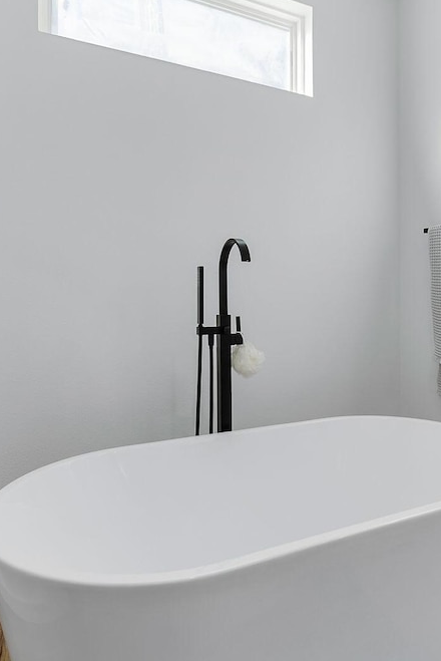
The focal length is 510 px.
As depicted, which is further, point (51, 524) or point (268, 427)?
point (268, 427)

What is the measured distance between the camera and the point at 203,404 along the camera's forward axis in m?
2.11

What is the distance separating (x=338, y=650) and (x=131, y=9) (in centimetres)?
235

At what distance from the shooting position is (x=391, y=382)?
264 centimetres

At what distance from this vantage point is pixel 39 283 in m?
1.87

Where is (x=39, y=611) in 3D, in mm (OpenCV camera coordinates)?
(-293, 456, 855)

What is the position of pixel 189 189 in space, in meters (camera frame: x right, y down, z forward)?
(-0.12, -0.58, 2.10)

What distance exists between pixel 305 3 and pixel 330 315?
1459 millimetres

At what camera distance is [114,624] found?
832 mm

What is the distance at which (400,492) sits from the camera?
1.83 meters

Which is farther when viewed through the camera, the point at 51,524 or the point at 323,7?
the point at 323,7

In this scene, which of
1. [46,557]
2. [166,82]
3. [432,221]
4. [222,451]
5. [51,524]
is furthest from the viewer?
[432,221]

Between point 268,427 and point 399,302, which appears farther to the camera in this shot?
point 399,302

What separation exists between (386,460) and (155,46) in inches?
75.7

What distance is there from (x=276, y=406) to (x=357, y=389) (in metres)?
0.49

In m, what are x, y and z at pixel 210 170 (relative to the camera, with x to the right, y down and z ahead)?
(-0.04, -0.67, 2.14)

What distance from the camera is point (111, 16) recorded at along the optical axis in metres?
2.11

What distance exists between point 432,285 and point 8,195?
1853mm

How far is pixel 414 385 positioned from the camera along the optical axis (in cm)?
259

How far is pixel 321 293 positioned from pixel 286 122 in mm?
791

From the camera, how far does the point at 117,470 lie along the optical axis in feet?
5.15

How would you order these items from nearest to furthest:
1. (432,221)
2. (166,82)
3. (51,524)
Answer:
1. (51,524)
2. (166,82)
3. (432,221)

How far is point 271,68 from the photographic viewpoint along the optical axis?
243 cm
